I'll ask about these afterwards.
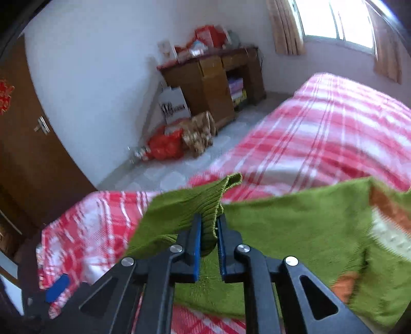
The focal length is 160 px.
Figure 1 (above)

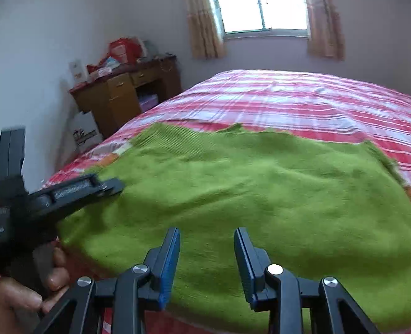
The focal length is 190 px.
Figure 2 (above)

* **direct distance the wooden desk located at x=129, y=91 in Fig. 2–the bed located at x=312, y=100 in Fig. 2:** 60.9 inches
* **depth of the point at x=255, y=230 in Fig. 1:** 6.1 inches
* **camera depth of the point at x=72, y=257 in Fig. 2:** 5.9 inches
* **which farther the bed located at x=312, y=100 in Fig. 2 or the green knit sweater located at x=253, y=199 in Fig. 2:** the bed
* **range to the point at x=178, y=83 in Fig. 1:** 53.1 inches
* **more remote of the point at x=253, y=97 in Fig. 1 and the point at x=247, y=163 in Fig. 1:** the point at x=253, y=97 in Fig. 1
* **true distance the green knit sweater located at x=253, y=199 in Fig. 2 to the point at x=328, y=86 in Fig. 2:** 28.9 inches
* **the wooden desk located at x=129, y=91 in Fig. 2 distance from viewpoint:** 60.7 inches
